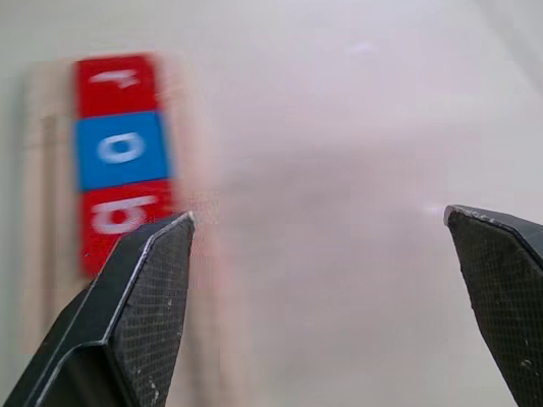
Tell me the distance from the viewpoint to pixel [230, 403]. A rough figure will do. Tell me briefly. The depth is 5 inches.
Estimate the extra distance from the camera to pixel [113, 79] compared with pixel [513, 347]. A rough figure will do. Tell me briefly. Just about 4 inches.
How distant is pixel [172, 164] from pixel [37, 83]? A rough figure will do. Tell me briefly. Close to 3 inches.
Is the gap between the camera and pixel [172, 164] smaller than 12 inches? yes
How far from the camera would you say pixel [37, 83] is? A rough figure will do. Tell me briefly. That's 7 inches.
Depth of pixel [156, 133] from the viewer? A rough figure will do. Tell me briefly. Close to 6 inches.
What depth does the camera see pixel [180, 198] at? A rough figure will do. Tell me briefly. That's 6 inches.
